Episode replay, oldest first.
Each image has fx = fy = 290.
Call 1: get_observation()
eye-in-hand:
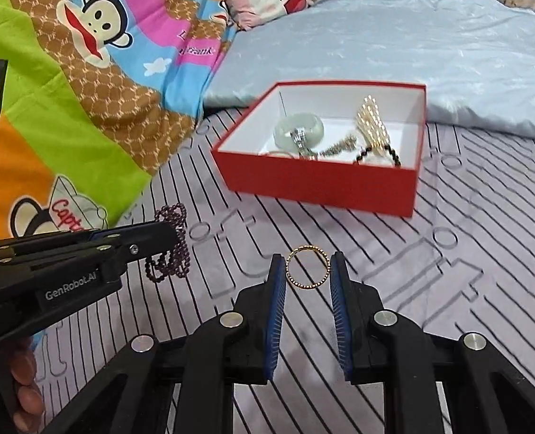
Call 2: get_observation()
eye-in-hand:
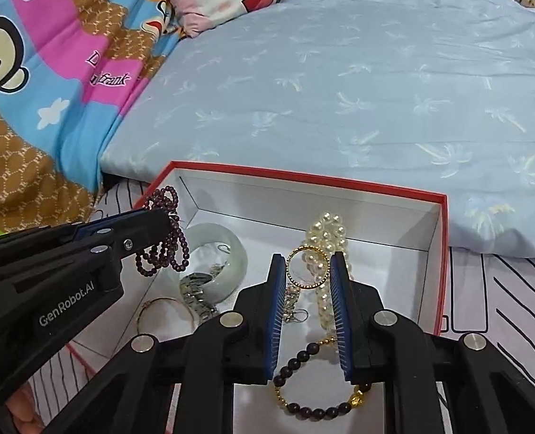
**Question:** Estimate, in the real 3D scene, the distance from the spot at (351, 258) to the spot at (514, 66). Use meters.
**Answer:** 0.407

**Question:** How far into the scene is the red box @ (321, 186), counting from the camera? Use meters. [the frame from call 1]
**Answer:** 0.292

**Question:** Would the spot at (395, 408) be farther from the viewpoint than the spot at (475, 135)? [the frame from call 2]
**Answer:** No

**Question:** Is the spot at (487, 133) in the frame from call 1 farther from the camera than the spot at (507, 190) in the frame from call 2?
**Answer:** Yes

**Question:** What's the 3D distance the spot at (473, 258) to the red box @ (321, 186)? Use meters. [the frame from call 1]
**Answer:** 0.167

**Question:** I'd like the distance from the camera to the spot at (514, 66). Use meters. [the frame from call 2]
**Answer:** 0.284

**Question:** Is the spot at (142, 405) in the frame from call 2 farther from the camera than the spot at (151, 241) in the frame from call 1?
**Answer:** No

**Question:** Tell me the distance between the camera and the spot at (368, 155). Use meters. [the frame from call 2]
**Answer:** 0.239

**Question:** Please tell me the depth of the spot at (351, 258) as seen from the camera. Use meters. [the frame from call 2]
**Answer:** 0.220

